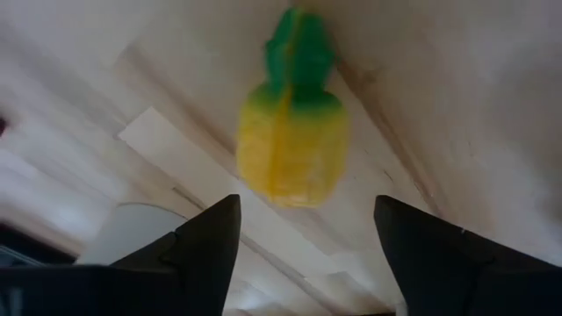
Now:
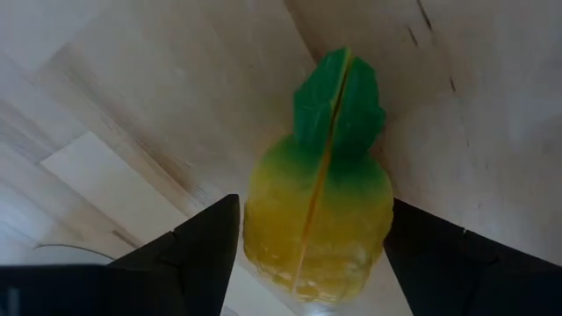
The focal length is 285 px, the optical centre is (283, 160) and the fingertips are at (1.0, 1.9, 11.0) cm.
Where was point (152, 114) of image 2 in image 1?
[195, 88]
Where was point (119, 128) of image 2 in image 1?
[173, 102]
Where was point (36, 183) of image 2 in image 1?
[115, 153]
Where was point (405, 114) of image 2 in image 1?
[386, 67]
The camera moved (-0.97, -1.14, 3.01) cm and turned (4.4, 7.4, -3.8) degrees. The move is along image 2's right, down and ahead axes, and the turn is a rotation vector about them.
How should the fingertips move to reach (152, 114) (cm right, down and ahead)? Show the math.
In image 1: (195, 88)
Lens distortion: small
Corrected for the turn = (195, 88) rotated by (-4.4, -7.4, 3.8) degrees = (159, 101)
Shift in y = 101 - 114 = -13 px
Pixels from centre = 101 - 160 = -59 px
Depth = (focal length * move down - pixels from centre * move ahead) / shift = (285 * (-1.14) - (-59) * 3.01) / (-13) = (-324.9 - (-177.59)) / (-13) = -147.31 / (-13) = 11.3 cm
Right of the camera = (x - centre x) * depth / focal length = (152 - 283) * 11.3 / 285 = -5.2 cm
Down from the camera = (y - centre y) * depth / focal length = (114 - 160) * 11.3 / 285 = -1.8 cm
Offset = (right, down, depth) - fingertips = (-5.2, -1.8, 11.3) - (1.0, 1.9, 11.0) = (-6.2, -3.7, 0.3) cm
Between the fingers? no
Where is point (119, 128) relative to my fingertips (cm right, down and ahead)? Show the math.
In image 1: (173, 102)
Lens distortion: small
Corrected for the turn = (173, 102) rotated by (-4.4, -7.4, 3.8) degrees = (134, 113)
Shift in x = 134 - 119 = 15 px
Pixels from centre = 134 - 283 = -149 px
Depth = (focal length * move right - pixels from centre * move ahead) / shift = (285 * (-0.97) - (-149) * 3.01) / 15 = (-276.45 - (-448.49)) / 15 = 172.04 / 15 = 11.5 cm
Right of the camera = (x - centre x) * depth / focal length = (119 - 283) * 11.5 / 285 = -6.6 cm
Down from the camera = (y - centre y) * depth / focal length = (128 - 160) * 11.5 / 285 = -1.3 cm
Offset = (right, down, depth) - fingertips = (-6.6, -1.3, 11.5) - (1.0, 1.9, 11.0) = (-7.6, -3.2, 0.5) cm
Between the fingers? no
